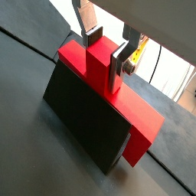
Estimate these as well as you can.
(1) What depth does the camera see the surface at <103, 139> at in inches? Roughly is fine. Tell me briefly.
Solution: It's 5 inches away.
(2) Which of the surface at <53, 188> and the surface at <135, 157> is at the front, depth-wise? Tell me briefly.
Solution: That would be the surface at <53, 188>.
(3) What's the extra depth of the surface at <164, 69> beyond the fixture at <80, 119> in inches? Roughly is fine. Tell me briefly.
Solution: Something like 15 inches.
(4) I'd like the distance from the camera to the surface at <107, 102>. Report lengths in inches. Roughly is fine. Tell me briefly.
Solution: 5 inches or so.
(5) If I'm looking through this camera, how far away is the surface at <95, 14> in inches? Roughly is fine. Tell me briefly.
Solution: The surface at <95, 14> sits about 5 inches away.
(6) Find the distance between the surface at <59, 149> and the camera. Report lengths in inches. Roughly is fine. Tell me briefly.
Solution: 4 inches, roughly.
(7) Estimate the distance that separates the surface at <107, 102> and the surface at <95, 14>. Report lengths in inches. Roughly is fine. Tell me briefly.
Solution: Around 3 inches.
